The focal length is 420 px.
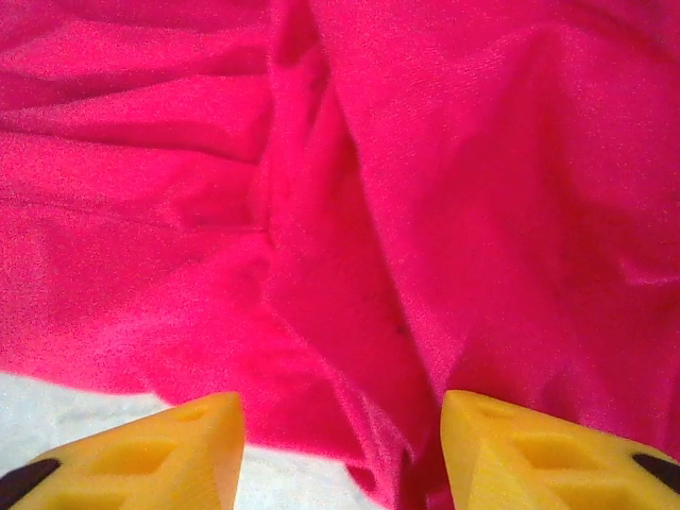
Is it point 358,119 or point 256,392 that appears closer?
point 358,119

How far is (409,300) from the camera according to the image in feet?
0.328

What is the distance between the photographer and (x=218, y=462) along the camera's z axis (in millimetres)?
77

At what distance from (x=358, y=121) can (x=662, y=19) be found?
3.05 inches

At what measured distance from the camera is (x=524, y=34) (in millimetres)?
101

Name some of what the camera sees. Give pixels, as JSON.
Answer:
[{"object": "shirt", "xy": [319, 275]}]

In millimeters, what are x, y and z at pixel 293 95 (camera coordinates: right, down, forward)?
(-14, -53, 138)

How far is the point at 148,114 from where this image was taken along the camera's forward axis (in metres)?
0.166

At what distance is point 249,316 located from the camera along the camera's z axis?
0.463 feet

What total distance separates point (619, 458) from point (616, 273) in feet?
0.186

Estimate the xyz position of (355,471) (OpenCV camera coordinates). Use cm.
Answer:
(0.7, 7.3, 14.1)

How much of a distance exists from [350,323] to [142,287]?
0.294 ft

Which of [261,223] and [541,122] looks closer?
[541,122]

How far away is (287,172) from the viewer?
0.455 feet

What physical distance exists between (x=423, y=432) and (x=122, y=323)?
0.122 meters

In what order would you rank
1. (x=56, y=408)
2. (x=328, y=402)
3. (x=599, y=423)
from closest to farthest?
(x=599, y=423), (x=328, y=402), (x=56, y=408)

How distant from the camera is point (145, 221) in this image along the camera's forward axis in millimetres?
165

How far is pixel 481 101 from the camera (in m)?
0.102
